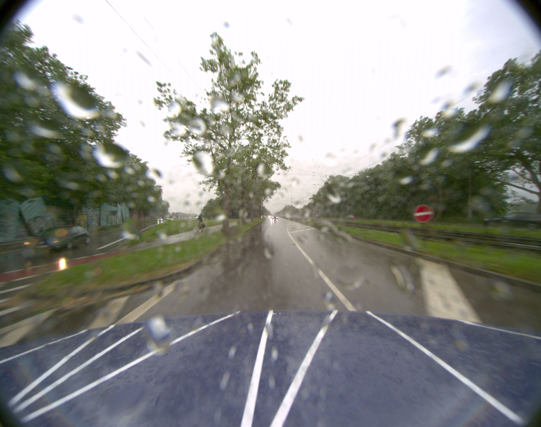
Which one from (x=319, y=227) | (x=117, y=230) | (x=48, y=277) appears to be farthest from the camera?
(x=117, y=230)

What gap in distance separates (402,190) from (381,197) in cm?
690

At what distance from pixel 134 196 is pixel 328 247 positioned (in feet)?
169

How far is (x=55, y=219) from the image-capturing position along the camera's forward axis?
1904 centimetres

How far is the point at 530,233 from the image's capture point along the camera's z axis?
1008cm

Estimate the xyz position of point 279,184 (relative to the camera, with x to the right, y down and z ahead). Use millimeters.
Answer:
(2277, -9534, 57677)

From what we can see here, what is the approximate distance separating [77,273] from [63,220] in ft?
73.3

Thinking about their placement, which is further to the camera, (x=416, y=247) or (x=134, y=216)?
(x=134, y=216)

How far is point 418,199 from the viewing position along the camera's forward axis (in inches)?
1463

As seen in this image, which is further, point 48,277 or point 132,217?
point 132,217

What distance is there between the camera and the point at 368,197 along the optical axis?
55.1 m

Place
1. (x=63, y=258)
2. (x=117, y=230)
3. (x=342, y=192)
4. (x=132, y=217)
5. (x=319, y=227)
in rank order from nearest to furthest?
(x=63, y=258) → (x=319, y=227) → (x=117, y=230) → (x=132, y=217) → (x=342, y=192)

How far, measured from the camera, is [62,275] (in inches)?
226

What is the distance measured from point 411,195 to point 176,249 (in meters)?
46.8

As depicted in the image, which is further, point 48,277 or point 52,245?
point 52,245

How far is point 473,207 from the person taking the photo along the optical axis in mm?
29083

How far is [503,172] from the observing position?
2775 centimetres

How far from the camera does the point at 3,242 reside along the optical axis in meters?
13.2

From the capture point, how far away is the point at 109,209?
3371 cm

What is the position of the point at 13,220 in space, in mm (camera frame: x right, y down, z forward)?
(-19141, 388, 14095)

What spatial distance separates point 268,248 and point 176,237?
11.6 m

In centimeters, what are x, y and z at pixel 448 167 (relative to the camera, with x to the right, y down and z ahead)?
(2113, -577, 2270)

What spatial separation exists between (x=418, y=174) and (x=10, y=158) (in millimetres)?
55234
